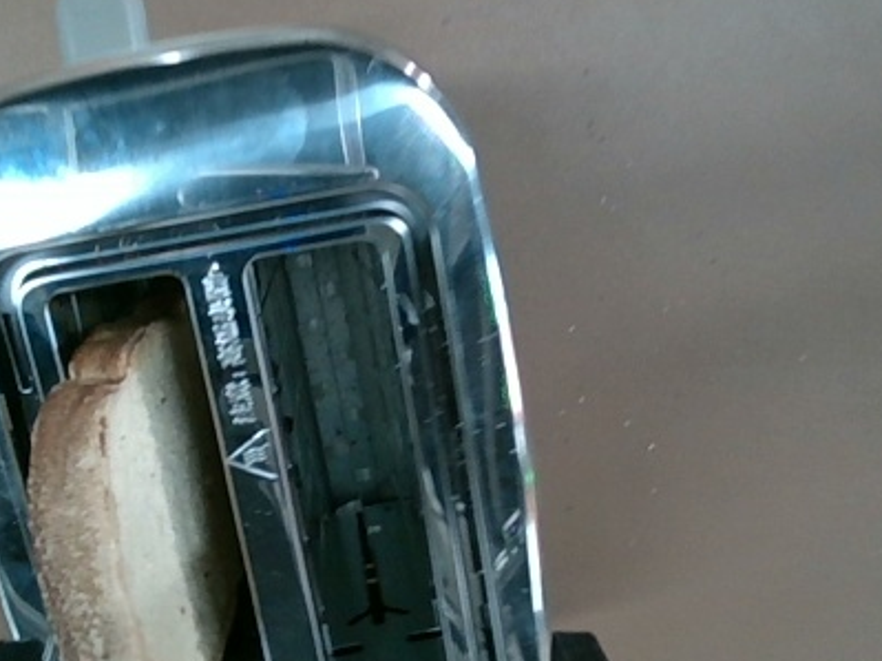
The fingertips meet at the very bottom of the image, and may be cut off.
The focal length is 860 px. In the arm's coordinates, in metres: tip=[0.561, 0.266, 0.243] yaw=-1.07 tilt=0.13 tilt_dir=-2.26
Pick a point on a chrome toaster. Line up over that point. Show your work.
Chrome toaster: at (403, 191)
Where the gripper would land: (305, 501)
Offset right in the image ≈ 0.028 m
Offset up in the image ≈ 0.084 m
Image right, in the arm's axes = (cos(yaw), sin(yaw)) = (cos(-1.07), sin(-1.07)) = (0.480, -0.877)
Image up, in the arm's axes = (-sin(yaw), cos(yaw)) = (0.877, 0.480)
Move = offset right × image right + offset up × image up = 0.028 × (0.480, -0.877) + 0.084 × (0.877, 0.480) = (0.087, 0.016) m
Goal = tip + move = (0.561, 0.266) + (0.087, 0.016) = (0.648, 0.282) m
Length of the move = √(0.087² + 0.016²) = 0.088 m
Lined up before the move (within 0.02 m)? 0.088 ≥ 0.02, so no
